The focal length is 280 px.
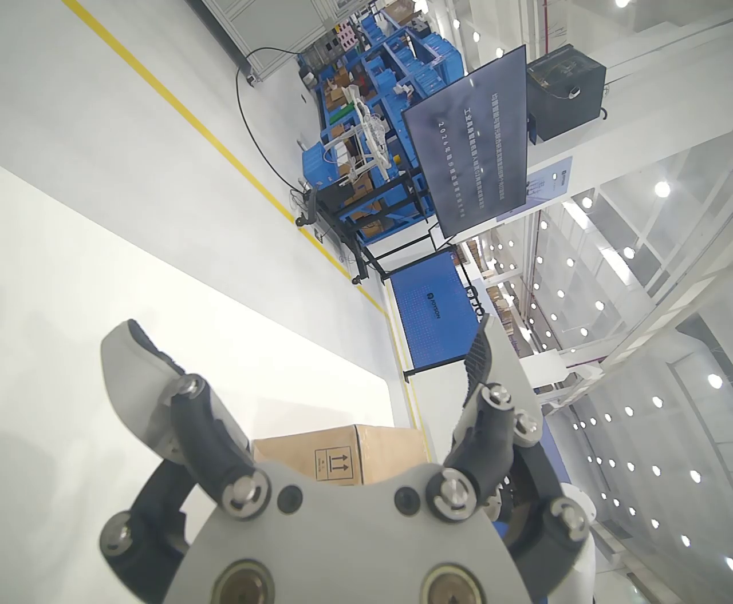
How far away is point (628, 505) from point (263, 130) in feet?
27.454

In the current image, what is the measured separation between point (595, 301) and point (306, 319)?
18.561 ft

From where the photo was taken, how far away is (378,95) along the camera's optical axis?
365.6 cm

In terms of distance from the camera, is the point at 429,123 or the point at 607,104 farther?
the point at 607,104

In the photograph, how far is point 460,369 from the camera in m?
3.062

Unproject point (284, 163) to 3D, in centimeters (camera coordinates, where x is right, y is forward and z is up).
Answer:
(-60.1, 246.7, 130.4)

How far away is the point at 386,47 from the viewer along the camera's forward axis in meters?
3.997

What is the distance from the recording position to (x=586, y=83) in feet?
7.871

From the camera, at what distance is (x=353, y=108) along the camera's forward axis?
12.481 feet

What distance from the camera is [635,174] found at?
3511 mm

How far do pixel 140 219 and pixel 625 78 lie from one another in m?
4.727

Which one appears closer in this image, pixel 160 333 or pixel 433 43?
pixel 160 333

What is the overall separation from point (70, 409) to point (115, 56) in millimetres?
1824

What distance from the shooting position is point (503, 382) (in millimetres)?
89

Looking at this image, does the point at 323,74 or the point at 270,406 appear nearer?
the point at 270,406

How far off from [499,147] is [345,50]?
3996 mm

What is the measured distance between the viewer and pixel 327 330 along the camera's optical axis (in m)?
2.062

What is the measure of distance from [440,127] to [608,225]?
4311mm

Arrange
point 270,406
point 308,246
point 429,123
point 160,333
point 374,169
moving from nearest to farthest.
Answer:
point 160,333, point 270,406, point 429,123, point 308,246, point 374,169

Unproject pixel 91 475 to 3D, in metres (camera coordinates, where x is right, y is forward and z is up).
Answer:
(-0.219, 0.213, -0.142)

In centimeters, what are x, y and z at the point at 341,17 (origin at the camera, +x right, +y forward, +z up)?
(-7.1, 209.2, 237.0)

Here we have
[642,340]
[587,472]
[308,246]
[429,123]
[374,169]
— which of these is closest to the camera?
[429,123]

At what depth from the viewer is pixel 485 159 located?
2.101m
